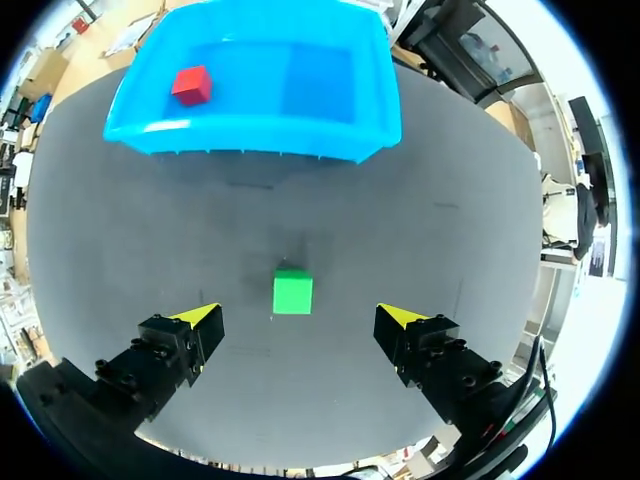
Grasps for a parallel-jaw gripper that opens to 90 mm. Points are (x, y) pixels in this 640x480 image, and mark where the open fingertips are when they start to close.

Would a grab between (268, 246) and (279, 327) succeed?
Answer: Yes

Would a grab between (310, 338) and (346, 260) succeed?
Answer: No

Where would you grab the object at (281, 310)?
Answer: [[261, 287], [321, 288]]

